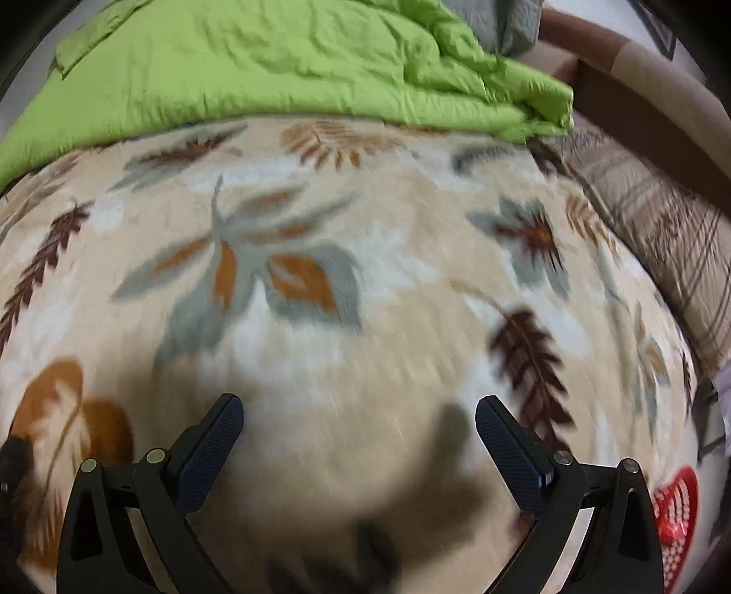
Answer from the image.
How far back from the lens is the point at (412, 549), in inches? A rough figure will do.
Approximately 3in.
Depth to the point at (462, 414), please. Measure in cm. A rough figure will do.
It's 11cm away.
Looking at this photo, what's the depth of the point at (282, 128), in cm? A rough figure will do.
26cm from the camera.
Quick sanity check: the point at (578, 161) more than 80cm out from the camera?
no
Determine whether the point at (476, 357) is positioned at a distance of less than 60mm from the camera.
no
